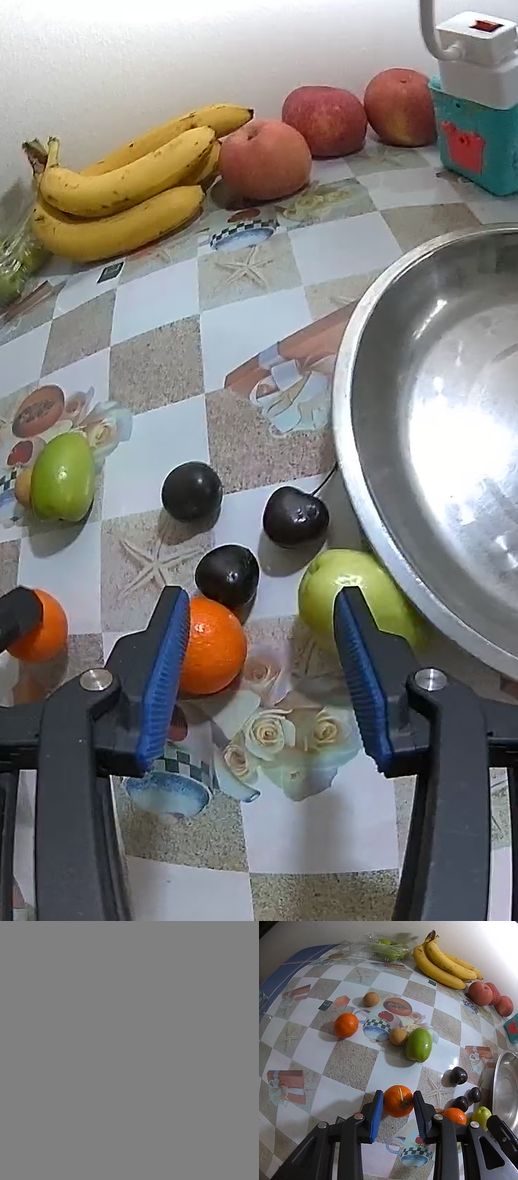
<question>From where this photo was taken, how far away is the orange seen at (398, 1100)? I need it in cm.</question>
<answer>11.8 cm</answer>
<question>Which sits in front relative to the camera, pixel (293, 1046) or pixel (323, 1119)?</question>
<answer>Pixel (323, 1119)</answer>
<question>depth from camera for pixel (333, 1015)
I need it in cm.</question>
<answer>18.9 cm</answer>
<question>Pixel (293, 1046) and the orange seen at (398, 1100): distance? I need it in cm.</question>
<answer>18.6 cm</answer>
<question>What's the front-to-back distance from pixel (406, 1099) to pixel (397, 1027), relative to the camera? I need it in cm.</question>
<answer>7.5 cm</answer>
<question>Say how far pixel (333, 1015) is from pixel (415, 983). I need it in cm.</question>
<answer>18.7 cm</answer>
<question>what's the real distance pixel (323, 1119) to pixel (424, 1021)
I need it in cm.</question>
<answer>22.3 cm</answer>
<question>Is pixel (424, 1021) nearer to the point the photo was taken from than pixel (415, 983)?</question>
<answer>Yep</answer>
